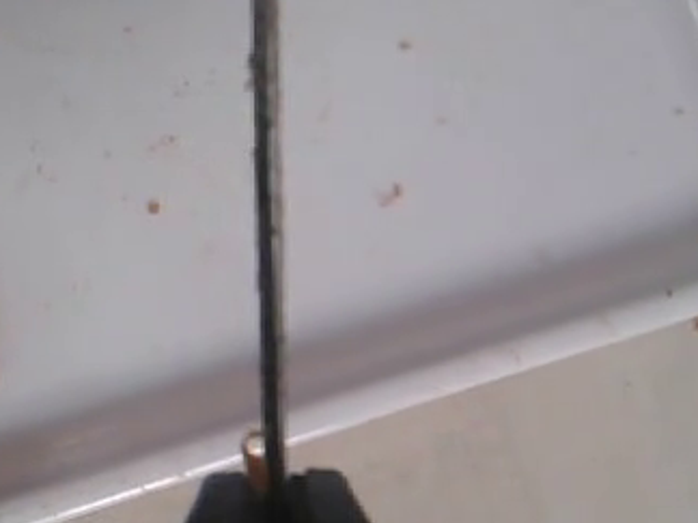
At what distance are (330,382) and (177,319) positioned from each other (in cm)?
3.4

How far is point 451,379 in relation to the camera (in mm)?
215

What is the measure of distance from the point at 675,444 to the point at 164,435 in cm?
10.7

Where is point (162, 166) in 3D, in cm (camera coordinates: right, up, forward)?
(-3.9, 2.0, 22.0)

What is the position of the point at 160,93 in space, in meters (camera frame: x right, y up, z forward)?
(-0.040, 0.036, 0.223)

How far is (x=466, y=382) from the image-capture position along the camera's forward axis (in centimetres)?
21.5

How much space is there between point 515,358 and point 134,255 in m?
0.08

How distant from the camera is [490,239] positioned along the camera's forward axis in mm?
230

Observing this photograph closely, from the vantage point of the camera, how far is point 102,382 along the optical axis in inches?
8.27

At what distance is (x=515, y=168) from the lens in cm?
23.4

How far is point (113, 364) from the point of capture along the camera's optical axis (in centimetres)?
21.1

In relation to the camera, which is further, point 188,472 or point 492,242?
point 492,242

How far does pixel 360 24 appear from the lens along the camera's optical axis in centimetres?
23.3

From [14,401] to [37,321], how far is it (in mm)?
16

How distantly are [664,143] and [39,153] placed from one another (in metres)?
0.14

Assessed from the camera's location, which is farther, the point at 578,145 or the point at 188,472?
the point at 578,145

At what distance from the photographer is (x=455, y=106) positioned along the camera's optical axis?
0.23 metres

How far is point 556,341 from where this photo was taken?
0.722 ft

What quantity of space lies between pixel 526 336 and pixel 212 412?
0.07 m

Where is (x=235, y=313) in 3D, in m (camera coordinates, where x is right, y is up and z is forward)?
(-0.023, -0.011, 0.217)
